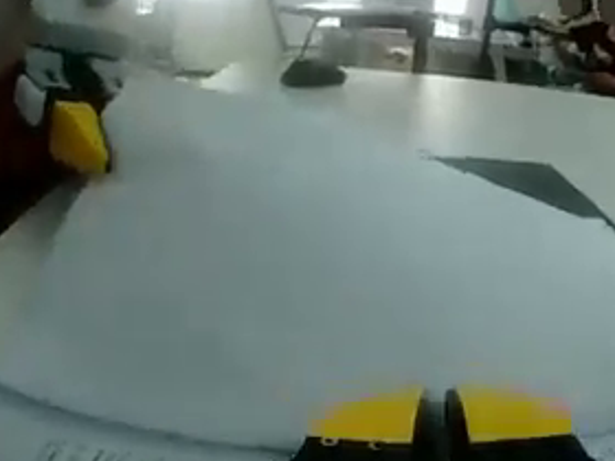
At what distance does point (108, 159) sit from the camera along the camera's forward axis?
0.641 feet

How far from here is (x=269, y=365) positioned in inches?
5.97

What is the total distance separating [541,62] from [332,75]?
6.351 feet

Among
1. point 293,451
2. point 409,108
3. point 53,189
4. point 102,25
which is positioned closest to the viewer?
point 293,451

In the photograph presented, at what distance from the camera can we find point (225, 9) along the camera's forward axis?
4189mm

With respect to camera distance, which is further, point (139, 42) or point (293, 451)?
point (139, 42)

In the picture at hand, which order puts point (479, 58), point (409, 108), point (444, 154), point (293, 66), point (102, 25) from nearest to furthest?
1. point (102, 25)
2. point (444, 154)
3. point (409, 108)
4. point (293, 66)
5. point (479, 58)

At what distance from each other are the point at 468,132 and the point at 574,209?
191mm

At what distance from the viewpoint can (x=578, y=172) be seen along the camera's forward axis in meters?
0.35

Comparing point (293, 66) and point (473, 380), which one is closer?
point (473, 380)

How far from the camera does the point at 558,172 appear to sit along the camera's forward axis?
34.6 centimetres

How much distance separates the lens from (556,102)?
64.1 cm

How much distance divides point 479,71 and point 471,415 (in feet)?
6.97

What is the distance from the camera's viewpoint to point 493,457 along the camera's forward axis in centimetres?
7.5

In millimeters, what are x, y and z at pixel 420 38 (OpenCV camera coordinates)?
(250, -448, 987)

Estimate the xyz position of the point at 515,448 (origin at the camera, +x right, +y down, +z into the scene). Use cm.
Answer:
(3.6, 4.3, 7.5)

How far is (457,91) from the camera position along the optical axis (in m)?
0.66

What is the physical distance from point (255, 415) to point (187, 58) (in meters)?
4.80

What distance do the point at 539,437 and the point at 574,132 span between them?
50.5 centimetres

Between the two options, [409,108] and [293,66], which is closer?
[409,108]

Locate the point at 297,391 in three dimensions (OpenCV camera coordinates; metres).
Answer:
(-0.005, 0.052, 0.144)

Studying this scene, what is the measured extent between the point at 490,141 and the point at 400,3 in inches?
24.81

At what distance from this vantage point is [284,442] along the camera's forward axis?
0.13 m
